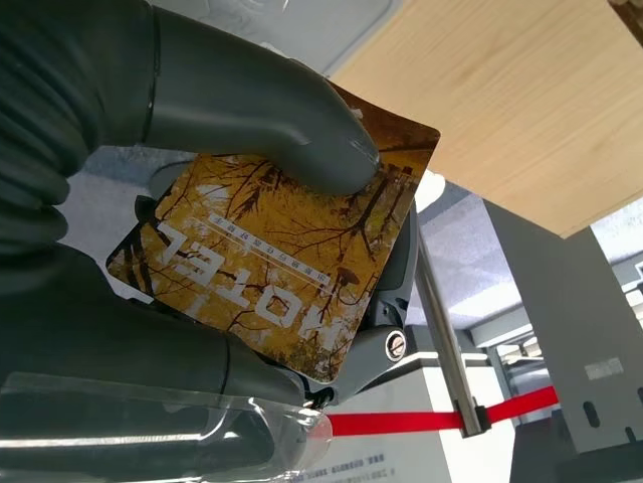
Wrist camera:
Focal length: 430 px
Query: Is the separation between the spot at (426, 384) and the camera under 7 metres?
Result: yes
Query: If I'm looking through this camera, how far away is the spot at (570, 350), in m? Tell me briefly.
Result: Somewhere near 0.84 metres.
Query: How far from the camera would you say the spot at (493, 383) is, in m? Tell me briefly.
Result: Around 3.31 metres.
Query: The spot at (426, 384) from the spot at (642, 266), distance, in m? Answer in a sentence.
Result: My estimate is 1.65 metres.
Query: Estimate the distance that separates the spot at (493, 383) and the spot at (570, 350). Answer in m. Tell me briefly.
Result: 2.77 metres or so.
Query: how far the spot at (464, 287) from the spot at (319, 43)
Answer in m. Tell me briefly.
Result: About 2.64 metres, straight-line.
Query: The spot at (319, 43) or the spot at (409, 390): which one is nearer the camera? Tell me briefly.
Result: Closer: the spot at (319, 43)
